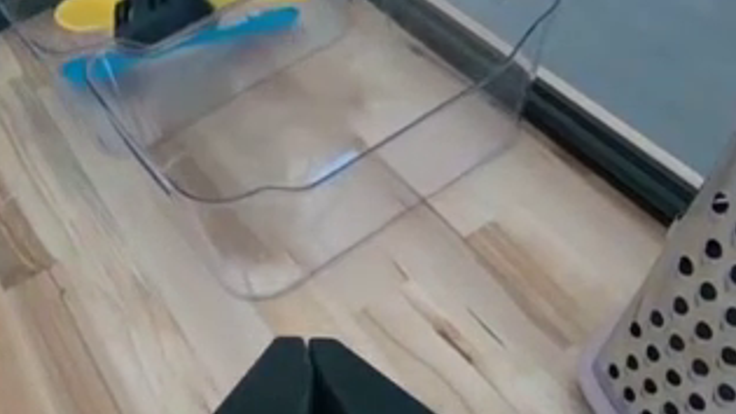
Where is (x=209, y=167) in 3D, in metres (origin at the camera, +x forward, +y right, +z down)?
(0.532, -0.114, -0.028)

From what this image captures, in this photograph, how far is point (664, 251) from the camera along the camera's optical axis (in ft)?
1.05

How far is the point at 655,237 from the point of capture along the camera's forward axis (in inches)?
18.71

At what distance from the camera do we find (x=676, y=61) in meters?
1.89

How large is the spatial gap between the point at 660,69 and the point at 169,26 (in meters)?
1.60

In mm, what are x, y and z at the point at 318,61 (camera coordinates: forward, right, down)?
(597, -41, -112)

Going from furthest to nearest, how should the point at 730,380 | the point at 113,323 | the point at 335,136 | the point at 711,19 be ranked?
the point at 711,19 > the point at 335,136 > the point at 113,323 > the point at 730,380

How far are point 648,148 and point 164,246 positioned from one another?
0.31 meters

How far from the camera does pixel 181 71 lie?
598 millimetres

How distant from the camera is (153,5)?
0.51 m

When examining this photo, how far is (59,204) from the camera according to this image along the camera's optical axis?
51.6 centimetres

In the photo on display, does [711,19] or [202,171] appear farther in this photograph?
[711,19]

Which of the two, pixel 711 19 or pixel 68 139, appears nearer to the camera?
pixel 68 139

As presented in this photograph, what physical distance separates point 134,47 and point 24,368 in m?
0.22

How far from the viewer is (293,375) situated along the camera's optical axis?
0.09 m

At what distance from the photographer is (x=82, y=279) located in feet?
1.55

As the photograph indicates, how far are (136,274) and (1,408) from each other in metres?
0.12

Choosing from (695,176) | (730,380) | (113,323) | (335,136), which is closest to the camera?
(730,380)

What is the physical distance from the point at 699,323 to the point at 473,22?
293mm

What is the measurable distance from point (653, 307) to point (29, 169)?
430mm

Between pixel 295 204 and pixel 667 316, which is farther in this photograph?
pixel 295 204

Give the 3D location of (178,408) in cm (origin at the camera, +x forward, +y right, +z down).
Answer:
(41.3, -10.7, 11.3)

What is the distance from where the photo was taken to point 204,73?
59.5cm
